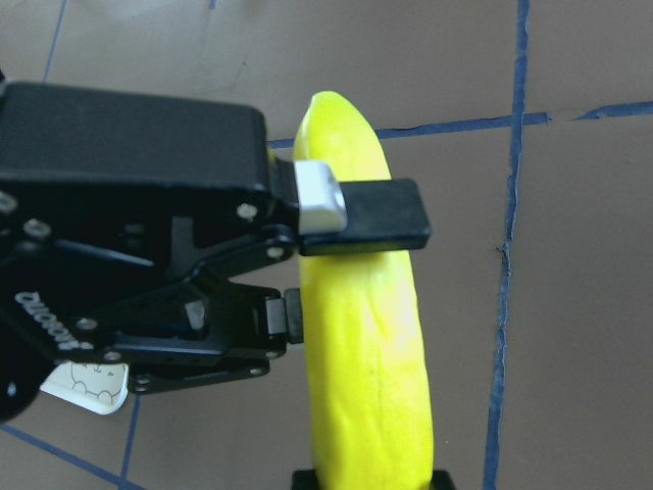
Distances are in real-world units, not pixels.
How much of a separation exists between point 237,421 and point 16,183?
43.0 cm

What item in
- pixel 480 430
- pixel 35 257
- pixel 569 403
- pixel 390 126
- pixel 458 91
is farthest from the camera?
pixel 390 126

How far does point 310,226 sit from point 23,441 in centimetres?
72.4

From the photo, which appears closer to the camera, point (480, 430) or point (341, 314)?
point (341, 314)

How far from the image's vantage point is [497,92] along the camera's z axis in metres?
0.407

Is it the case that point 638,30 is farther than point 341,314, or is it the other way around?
point 638,30

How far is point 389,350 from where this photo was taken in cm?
12.2

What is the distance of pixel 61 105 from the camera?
9.7cm

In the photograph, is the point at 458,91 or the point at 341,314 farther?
the point at 458,91

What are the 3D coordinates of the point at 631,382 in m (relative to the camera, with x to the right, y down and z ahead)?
(0.205, 0.094, 0.318)

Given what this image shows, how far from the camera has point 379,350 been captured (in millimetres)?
121

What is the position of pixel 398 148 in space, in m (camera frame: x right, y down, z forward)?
(0.067, -0.090, 0.445)

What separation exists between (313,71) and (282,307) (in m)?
0.401

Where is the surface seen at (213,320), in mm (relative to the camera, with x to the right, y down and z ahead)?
(-41, 28, 170)

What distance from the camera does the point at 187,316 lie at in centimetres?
15.8

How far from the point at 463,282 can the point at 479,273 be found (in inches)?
0.57

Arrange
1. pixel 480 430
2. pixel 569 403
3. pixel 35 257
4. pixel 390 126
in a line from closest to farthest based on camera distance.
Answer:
1. pixel 35 257
2. pixel 569 403
3. pixel 480 430
4. pixel 390 126

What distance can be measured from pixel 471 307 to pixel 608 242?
0.359 ft

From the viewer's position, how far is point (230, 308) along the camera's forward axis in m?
0.175

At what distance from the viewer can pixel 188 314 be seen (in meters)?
0.158

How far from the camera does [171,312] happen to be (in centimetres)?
15.2

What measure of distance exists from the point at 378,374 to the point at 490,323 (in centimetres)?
27.9

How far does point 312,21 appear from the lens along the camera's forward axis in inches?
20.98
